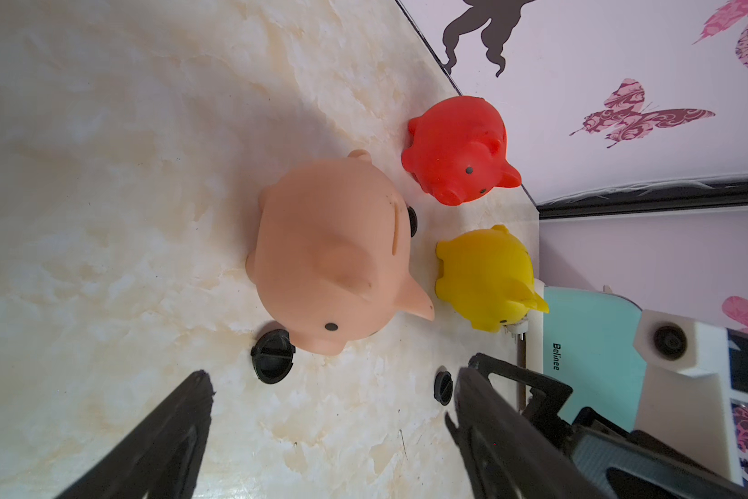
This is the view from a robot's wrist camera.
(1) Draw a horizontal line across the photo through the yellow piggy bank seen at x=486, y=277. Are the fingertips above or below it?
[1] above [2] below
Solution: [2]
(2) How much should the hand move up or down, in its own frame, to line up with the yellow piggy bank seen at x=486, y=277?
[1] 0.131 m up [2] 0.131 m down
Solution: [2]
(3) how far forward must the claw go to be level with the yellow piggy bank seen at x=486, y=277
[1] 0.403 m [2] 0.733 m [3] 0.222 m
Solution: [3]
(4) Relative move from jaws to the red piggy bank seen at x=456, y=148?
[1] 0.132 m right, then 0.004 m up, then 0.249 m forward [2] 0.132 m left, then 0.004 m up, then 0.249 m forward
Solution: [1]
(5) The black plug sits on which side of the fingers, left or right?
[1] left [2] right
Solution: [1]
